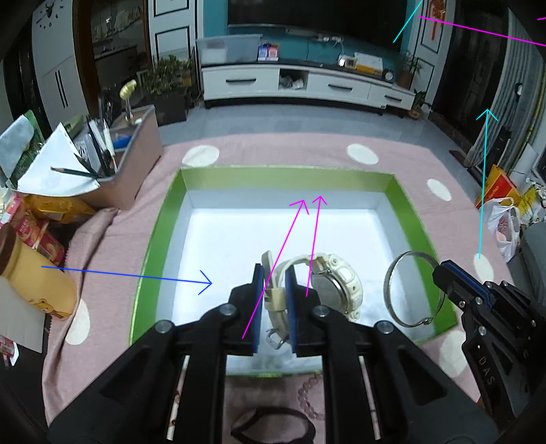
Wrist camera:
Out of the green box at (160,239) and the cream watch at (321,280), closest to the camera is the cream watch.
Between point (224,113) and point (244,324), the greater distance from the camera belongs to point (224,113).
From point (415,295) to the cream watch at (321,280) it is 0.16 m.
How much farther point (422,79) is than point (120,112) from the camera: 1.28 m.
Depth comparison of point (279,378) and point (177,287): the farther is point (177,287).
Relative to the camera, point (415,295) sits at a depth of 0.19 m.
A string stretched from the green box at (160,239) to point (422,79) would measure 2.84 m.
